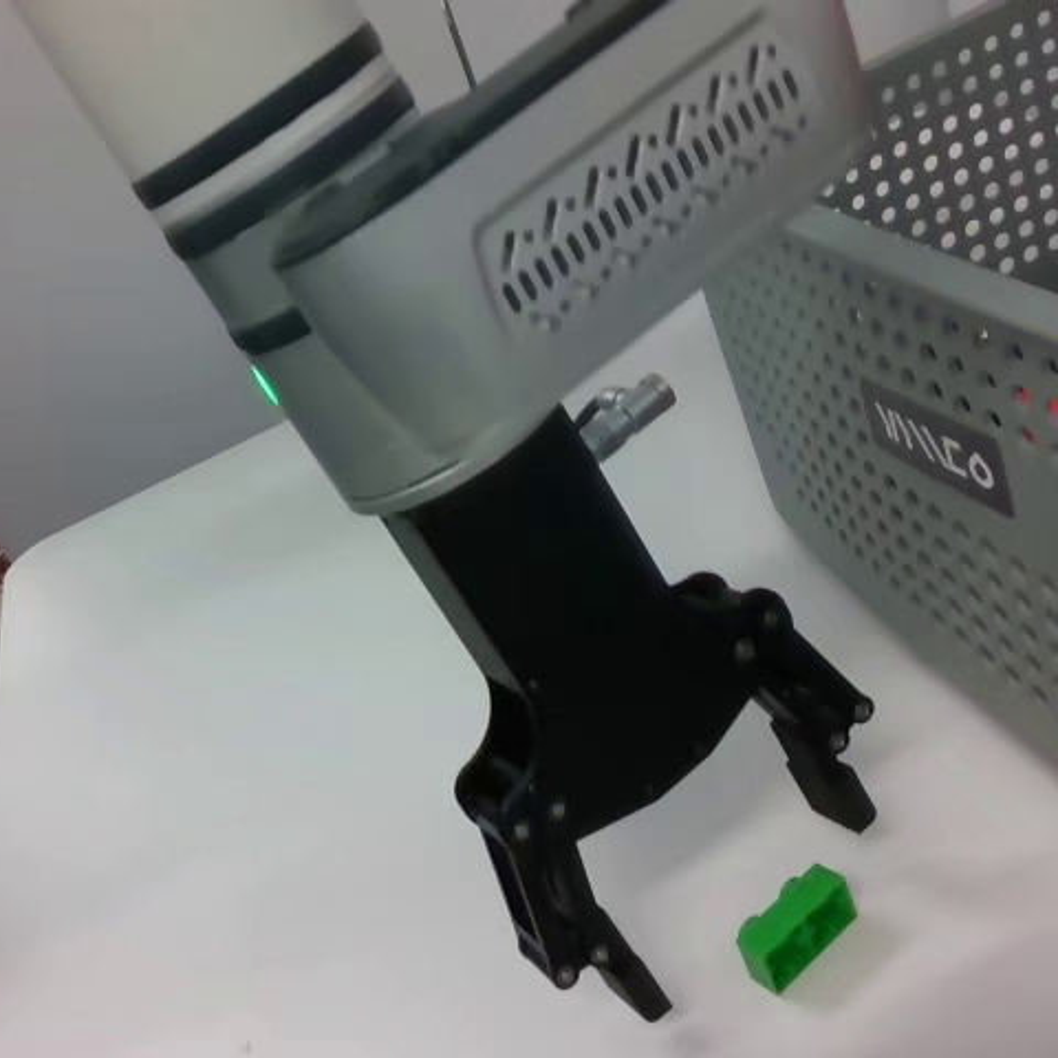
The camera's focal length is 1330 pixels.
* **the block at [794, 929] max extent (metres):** 0.034
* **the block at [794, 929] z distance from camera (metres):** 0.341
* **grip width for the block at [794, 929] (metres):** 0.018
